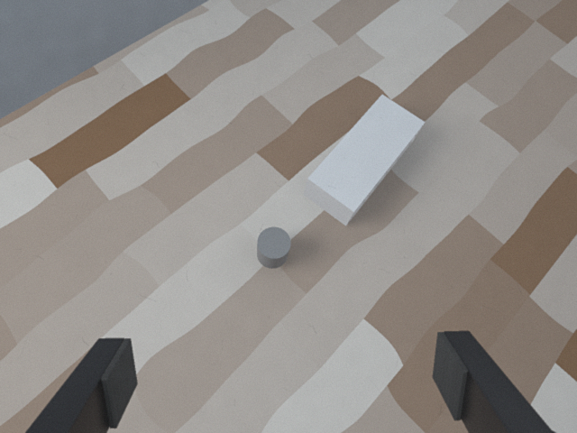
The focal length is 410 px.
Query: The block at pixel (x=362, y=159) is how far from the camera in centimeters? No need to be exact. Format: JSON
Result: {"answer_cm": 41}
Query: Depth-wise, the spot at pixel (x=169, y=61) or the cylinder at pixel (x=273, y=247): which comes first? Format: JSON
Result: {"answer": "cylinder at pixel (x=273, y=247)"}
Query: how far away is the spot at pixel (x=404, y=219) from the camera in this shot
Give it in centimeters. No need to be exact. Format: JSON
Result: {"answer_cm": 43}
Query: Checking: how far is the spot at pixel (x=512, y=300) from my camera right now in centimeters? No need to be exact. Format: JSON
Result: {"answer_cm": 41}
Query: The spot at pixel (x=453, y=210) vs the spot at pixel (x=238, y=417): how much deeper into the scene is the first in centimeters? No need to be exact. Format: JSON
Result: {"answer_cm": 10}
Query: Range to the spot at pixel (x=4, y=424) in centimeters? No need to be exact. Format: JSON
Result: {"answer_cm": 33}
